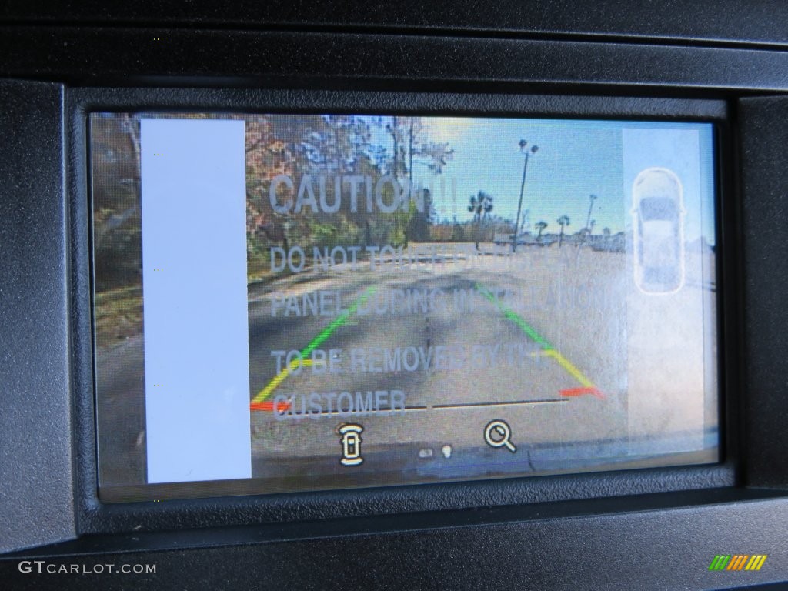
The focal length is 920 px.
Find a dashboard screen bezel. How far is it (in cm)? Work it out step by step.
Pixel: (384, 495)
Opposite edges: (76, 310), (729, 310)
Span in the image = 729 - 76 = 653 px
True span ≈ 16.4 cm
Depth = focal length * true span / span in the image = 920 * 16.4 / 653 = 23.1 cm
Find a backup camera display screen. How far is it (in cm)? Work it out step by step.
Pixel: (397, 302)
Opposite edges: (95, 306), (714, 292)
Span in the image = sqrt((714 - 95)^2 + (306 - 292)^2) = 619 px
True span ≈ 15.6 cm
Depth = focal length * true span / span in the image = 920 * 15.6 / 619 = 23.2 cm
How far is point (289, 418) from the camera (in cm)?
22.8
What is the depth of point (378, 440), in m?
0.23
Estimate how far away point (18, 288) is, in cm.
21.4
